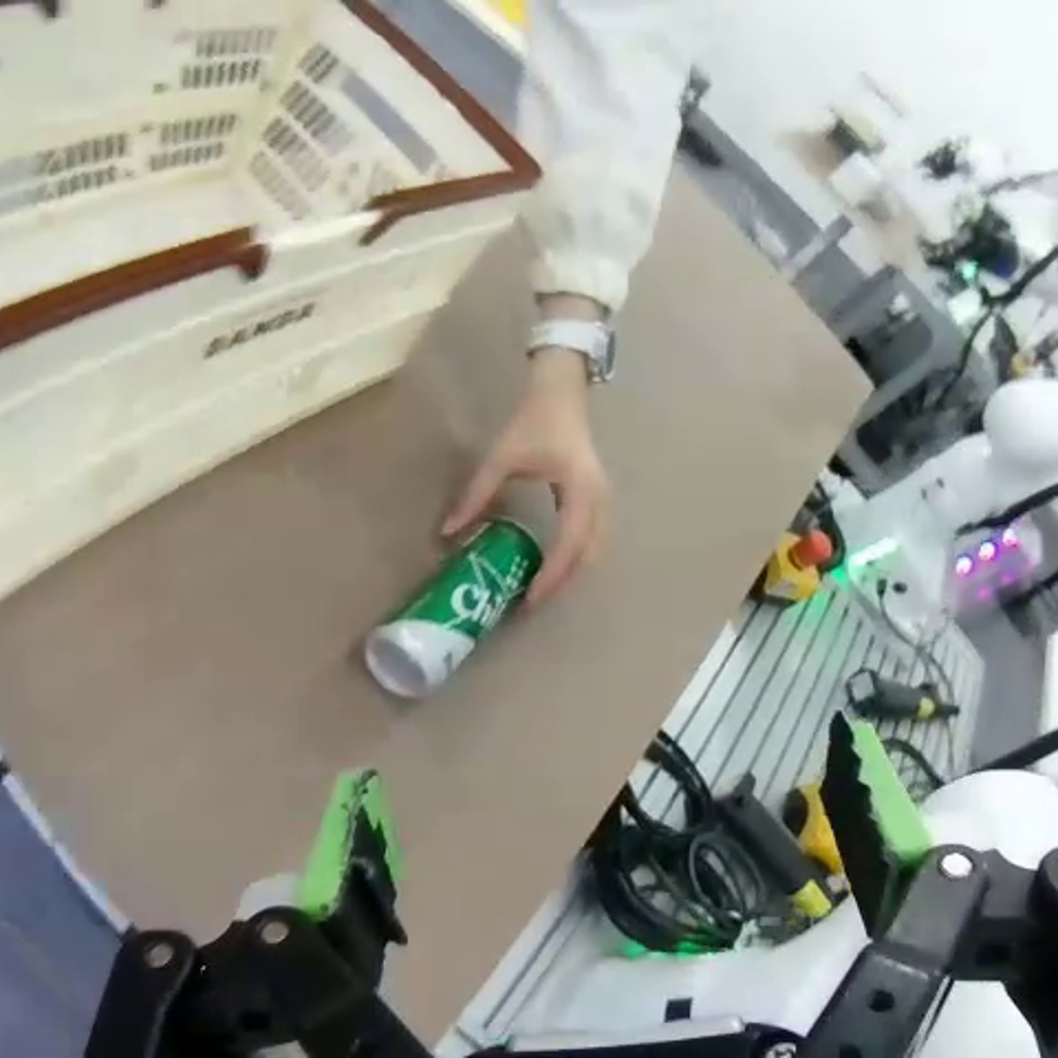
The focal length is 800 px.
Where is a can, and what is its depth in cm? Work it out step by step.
Position in the image: (426, 640)
Endpoints: (428, 582), (481, 635)
Span in pixels = sqrt((481 - 428)^2 + (635 - 582)^2) = 75 px
Physical span: about 4.5 cm
Distance from the camera = focal length * physical span / span in pixels = 800 * 4.5 / 75 = 48.0 cm
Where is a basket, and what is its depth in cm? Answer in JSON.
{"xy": [166, 225], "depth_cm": 52.4}
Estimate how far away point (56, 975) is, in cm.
95.3
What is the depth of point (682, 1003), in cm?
44.4
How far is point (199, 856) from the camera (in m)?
0.35
